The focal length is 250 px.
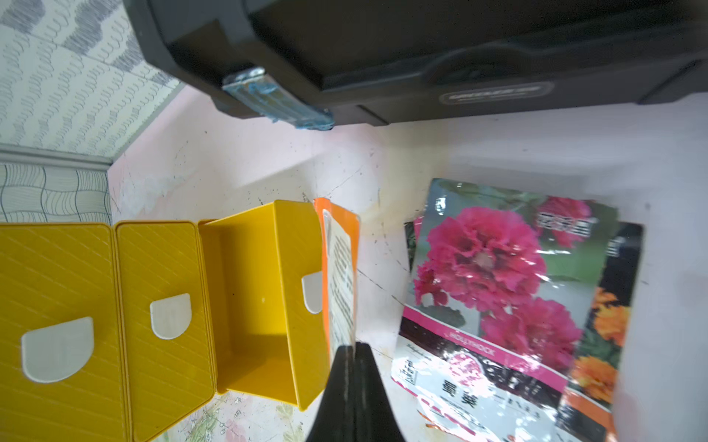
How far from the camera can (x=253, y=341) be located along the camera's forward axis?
1.137 feet

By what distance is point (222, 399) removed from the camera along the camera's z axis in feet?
1.313

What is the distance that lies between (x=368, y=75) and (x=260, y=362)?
1.131ft

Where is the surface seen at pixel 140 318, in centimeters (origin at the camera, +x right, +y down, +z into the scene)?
(-19.8, 8.9, 23.3)

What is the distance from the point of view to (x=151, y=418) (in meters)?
0.226

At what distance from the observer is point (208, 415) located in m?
0.420

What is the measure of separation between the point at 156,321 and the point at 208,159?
264mm

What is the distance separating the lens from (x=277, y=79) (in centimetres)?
14.2

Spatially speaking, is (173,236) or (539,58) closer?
(539,58)

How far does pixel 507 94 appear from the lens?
0.155 meters

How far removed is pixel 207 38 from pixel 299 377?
0.805 feet

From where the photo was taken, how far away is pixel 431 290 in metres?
0.204

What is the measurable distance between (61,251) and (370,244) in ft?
0.859

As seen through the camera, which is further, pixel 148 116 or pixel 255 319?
pixel 148 116

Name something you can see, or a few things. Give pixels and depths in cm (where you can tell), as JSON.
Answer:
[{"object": "orange bag", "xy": [339, 268]}, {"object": "magenta bag", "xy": [494, 275], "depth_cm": 18.0}, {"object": "pulled-out drawer", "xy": [249, 306], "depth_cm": 35.0}]

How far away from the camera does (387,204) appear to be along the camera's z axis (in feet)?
0.827

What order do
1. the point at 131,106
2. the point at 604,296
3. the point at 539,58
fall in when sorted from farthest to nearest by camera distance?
the point at 131,106
the point at 604,296
the point at 539,58

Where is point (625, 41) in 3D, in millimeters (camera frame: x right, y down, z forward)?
(95, -57, 86)
